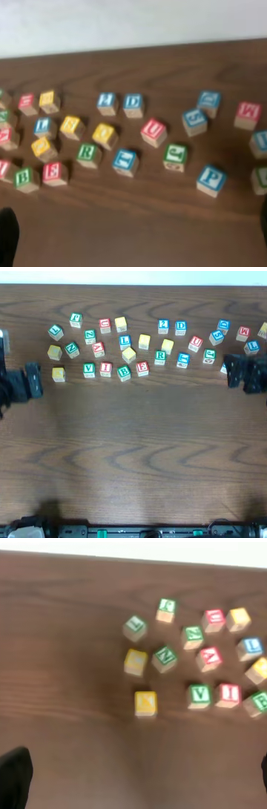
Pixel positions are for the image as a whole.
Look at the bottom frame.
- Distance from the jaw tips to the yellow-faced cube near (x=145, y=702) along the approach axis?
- 23.6 cm
